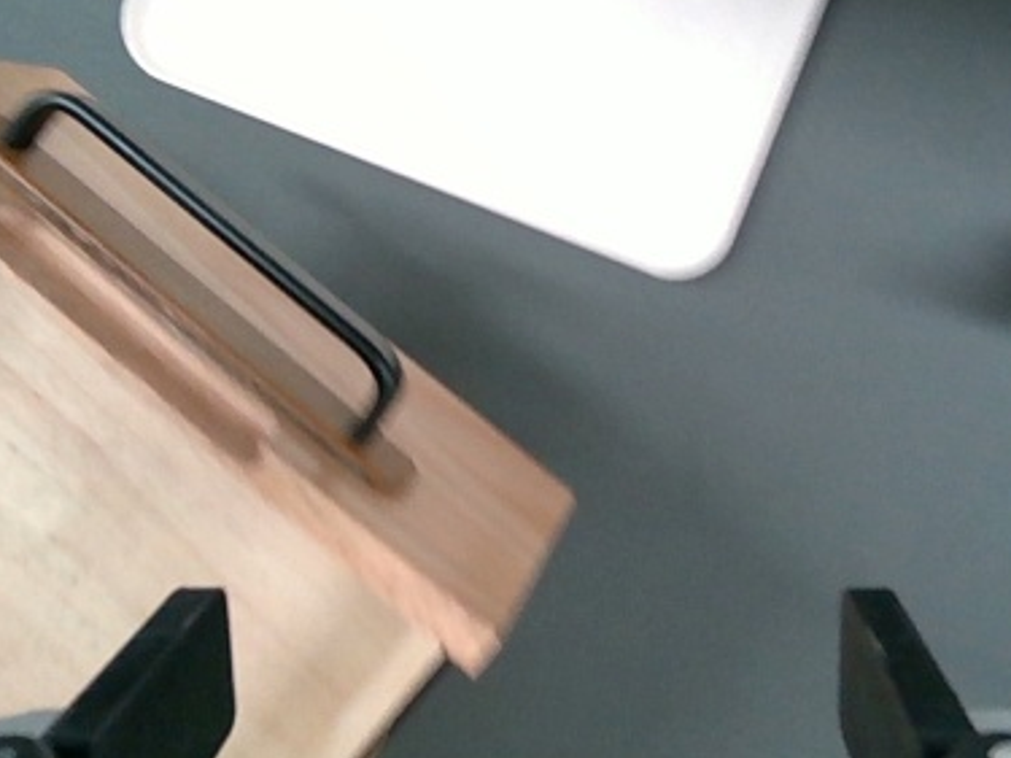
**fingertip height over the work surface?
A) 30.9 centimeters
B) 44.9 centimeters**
B)

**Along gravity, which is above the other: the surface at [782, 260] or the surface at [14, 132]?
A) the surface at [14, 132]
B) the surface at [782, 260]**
A)

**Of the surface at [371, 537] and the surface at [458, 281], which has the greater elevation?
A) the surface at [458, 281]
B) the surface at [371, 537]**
B)

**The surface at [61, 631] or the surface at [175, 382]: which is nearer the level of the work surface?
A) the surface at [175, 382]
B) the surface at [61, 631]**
B)

